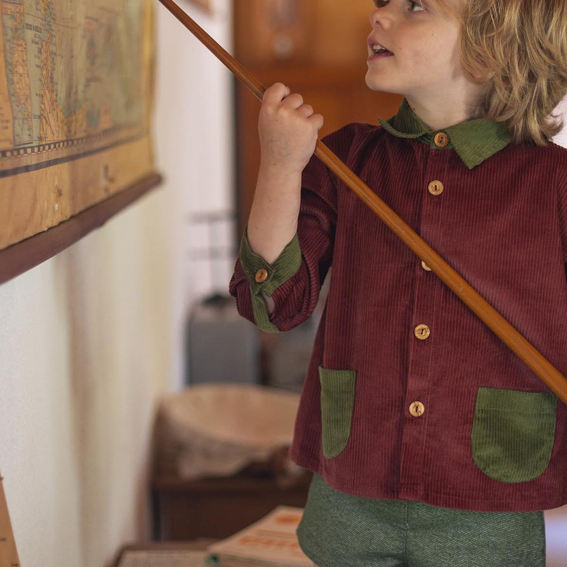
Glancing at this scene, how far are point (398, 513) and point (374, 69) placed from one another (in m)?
0.50

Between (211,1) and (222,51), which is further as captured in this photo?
(211,1)

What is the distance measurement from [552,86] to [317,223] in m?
0.32

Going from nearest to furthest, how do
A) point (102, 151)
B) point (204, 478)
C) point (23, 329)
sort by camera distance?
point (23, 329) → point (102, 151) → point (204, 478)

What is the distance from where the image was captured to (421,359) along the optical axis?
42.3 inches

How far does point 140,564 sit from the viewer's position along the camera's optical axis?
1610mm

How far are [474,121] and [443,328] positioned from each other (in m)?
0.24

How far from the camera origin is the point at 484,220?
108 centimetres

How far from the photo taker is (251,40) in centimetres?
398

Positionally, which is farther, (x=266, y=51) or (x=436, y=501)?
(x=266, y=51)

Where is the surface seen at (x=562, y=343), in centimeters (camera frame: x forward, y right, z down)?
(108, 31, 7)

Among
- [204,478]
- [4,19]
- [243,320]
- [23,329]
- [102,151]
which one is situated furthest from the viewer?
[243,320]

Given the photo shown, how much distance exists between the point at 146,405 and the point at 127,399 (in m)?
0.27

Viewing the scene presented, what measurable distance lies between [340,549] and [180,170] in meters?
1.76

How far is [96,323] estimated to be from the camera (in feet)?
5.07

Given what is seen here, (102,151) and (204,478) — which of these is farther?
(204,478)

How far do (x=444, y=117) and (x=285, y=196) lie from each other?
0.23 meters

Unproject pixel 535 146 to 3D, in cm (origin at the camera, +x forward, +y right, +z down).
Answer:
(112, 29, -16)

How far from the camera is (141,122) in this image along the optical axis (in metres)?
1.89

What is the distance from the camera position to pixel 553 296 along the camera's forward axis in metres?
1.07

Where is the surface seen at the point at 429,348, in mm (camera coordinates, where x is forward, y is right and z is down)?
(1075, 161, 72)

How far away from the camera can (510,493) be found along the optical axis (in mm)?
1067

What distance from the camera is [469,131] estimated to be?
1.10 meters
